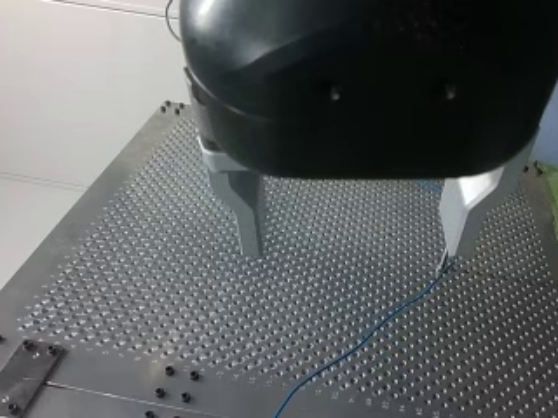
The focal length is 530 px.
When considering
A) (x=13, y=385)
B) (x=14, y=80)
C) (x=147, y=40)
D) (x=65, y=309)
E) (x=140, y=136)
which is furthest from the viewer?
(x=14, y=80)

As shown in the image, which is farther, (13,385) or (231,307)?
(231,307)

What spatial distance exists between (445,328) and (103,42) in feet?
4.488

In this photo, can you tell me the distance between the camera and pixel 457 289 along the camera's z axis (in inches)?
30.35

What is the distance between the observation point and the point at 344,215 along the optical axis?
90.2cm

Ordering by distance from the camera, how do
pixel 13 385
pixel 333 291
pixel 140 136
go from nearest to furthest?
pixel 13 385 → pixel 333 291 → pixel 140 136

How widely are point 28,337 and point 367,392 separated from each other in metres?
0.413

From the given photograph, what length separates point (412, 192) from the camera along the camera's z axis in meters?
0.971

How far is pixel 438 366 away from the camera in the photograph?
2.157ft

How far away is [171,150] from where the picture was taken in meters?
1.030

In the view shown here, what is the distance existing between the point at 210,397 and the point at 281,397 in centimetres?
8.1

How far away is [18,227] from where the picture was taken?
186.3 cm

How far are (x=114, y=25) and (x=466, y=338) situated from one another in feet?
4.477

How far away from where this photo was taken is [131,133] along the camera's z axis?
5.985 ft

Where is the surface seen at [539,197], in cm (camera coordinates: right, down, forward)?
(49.8, -2.2, 98.6)

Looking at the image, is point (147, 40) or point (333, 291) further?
point (147, 40)

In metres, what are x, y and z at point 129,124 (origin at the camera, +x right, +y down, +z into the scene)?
(-0.490, -0.278, 1.802)

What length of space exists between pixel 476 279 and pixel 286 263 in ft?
0.959

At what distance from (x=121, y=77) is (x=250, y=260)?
1.123 m

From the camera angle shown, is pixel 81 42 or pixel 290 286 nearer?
pixel 290 286

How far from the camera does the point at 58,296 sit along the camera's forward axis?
0.715 m

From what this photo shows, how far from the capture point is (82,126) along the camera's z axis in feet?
6.050

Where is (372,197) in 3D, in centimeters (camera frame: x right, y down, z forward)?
(16.9, -2.1, 94.9)
